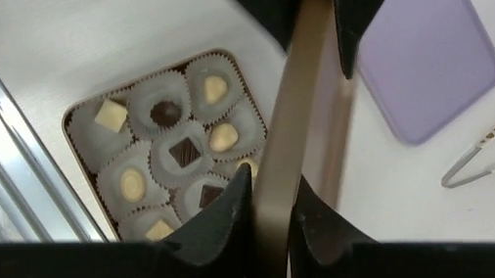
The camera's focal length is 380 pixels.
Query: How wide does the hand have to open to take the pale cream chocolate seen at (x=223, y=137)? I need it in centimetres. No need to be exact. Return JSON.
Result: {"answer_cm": 3}
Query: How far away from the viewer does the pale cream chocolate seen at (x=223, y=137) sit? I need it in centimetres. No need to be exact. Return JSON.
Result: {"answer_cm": 43}
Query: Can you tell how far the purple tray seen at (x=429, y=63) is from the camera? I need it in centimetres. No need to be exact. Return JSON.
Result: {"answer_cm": 55}
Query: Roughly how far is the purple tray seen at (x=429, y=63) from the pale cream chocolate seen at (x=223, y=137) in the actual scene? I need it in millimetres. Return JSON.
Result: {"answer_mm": 320}
